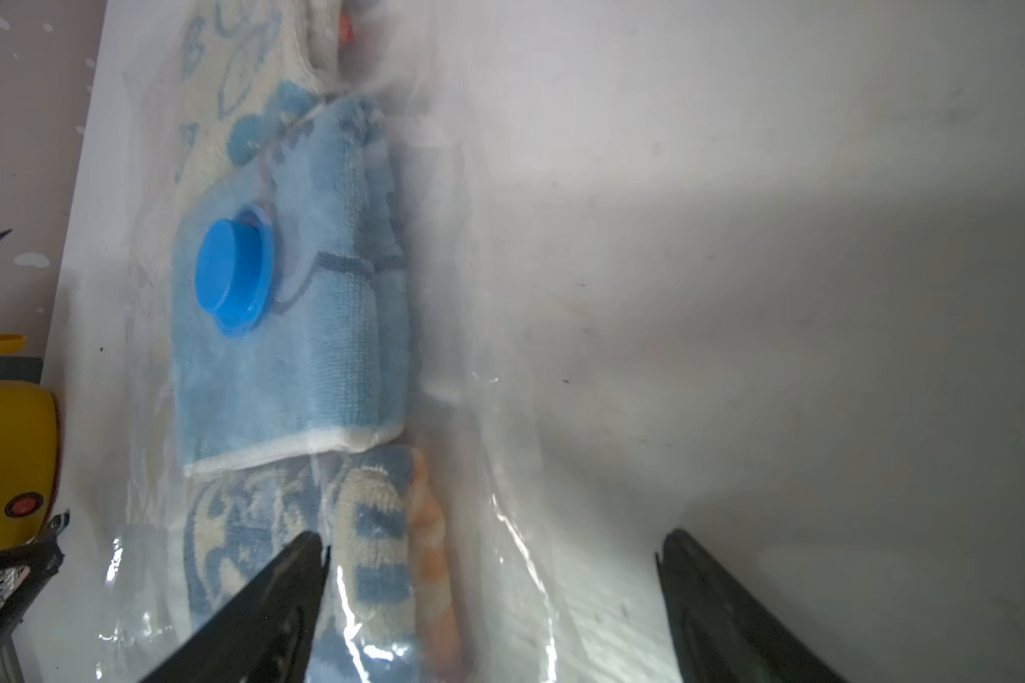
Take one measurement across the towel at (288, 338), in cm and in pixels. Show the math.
True size: about 11.5 cm
Edges: (272, 146), (298, 454)
Apparent size = sqrt((298 - 272)^2 + (454 - 146)^2) = 309 px
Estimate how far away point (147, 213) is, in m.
0.321
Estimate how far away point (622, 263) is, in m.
0.111
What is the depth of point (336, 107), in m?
0.145
